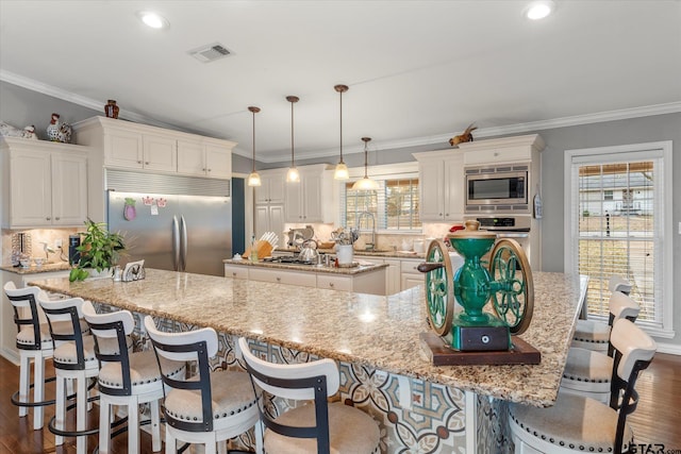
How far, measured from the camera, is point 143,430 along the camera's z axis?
241cm

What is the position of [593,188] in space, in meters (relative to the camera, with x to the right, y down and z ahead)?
(2.98, -0.45, 4.43)

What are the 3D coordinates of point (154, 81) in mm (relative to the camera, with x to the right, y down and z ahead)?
(-1892, -1486, 3830)

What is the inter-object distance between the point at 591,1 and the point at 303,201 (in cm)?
463

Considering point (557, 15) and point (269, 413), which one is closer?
point (269, 413)

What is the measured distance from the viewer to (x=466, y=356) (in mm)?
1158

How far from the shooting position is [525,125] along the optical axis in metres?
4.66

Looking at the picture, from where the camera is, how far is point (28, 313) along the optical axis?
12.3 feet

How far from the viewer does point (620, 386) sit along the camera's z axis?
1.36 m

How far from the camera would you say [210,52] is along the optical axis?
3.12 meters

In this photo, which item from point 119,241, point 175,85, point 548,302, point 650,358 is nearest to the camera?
point 650,358

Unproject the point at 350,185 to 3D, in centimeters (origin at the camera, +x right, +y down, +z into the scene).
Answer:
(17, -69, 629)

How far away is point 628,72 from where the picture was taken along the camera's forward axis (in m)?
3.22

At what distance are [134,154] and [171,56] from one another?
164 cm

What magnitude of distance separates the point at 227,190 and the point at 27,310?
8.80 feet

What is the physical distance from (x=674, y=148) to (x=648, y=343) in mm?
3871

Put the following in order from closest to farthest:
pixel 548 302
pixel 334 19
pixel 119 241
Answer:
pixel 548 302 < pixel 334 19 < pixel 119 241

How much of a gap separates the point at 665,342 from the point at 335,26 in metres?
4.64

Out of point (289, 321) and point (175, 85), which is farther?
point (175, 85)

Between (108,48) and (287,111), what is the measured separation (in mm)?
1892

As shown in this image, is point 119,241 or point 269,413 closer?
point 269,413

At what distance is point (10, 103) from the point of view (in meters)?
4.06

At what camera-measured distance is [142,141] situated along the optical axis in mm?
4496
